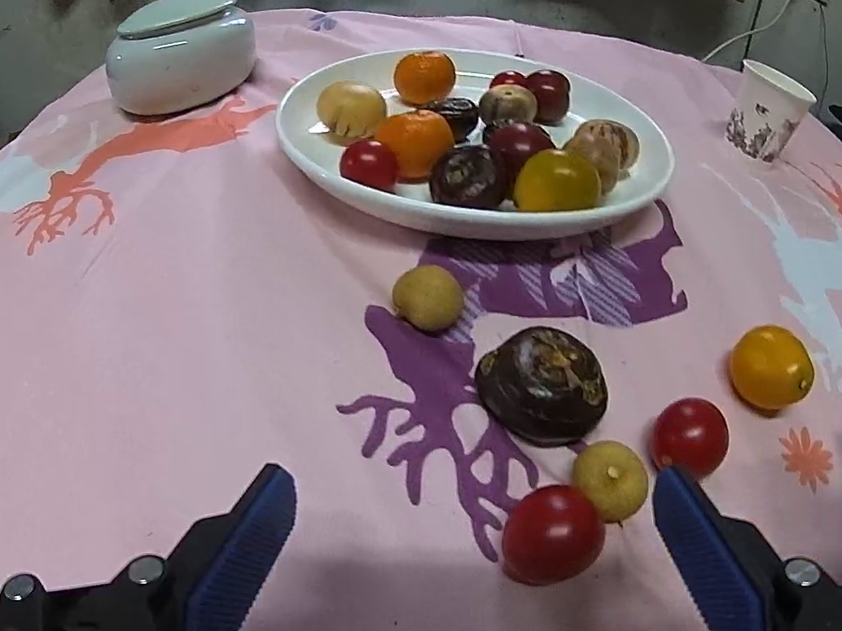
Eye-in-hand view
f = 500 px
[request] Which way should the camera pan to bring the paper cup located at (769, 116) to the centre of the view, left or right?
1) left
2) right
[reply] 2
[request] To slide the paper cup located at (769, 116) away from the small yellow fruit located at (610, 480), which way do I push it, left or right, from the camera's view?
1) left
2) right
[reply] 2
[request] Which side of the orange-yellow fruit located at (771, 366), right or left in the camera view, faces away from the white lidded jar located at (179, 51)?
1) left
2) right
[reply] 2
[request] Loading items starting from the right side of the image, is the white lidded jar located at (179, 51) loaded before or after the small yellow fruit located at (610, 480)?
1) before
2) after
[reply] 2
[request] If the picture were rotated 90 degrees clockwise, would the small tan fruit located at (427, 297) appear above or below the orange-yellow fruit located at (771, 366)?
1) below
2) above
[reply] 2
